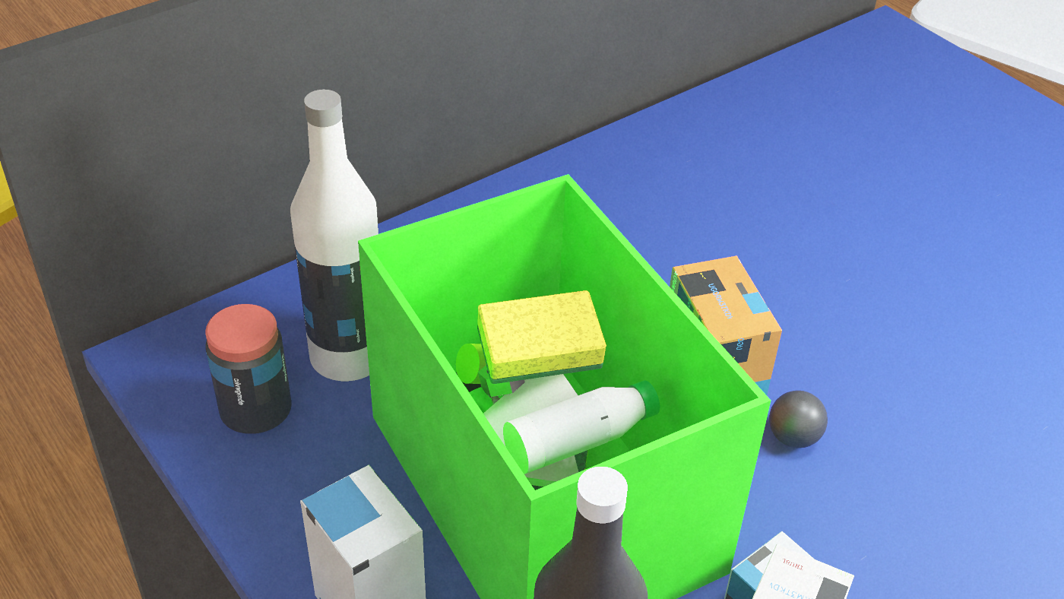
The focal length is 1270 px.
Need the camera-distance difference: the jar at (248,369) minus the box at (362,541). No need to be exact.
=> 17 centimeters
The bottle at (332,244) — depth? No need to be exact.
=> 111 centimeters
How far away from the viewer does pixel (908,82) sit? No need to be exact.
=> 164 centimeters
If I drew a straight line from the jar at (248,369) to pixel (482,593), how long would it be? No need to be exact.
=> 28 centimeters
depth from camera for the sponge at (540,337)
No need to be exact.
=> 103 centimeters
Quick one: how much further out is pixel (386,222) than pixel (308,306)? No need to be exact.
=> 23 centimeters
